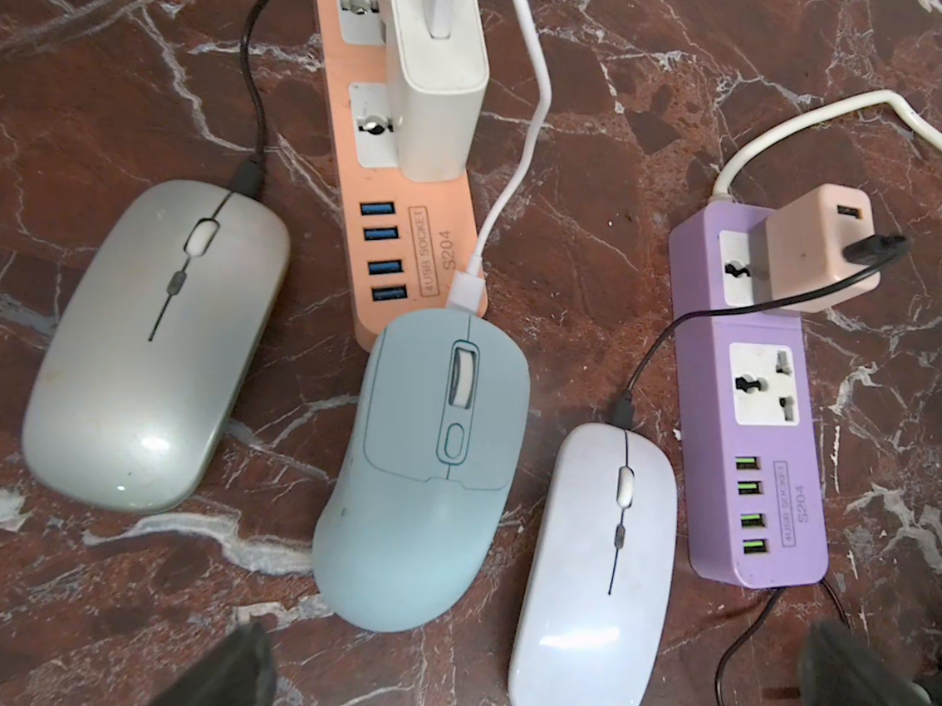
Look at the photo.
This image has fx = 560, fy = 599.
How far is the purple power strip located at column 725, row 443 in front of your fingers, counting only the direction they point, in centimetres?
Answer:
Around 13 cm
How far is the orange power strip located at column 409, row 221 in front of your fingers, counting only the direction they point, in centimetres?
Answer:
Around 15 cm
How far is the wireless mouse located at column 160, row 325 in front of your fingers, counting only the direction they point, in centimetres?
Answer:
Around 10 cm
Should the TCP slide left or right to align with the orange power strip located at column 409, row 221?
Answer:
Left
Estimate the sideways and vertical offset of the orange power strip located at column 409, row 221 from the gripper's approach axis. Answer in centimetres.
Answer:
5 cm to the left, 3 cm up
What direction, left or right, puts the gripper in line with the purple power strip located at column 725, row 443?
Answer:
Right
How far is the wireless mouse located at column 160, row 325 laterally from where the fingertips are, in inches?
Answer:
5 in to the left
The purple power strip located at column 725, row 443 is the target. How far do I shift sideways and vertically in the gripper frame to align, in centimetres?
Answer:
8 cm to the right, 6 cm down
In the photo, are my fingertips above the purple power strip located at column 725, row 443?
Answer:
No
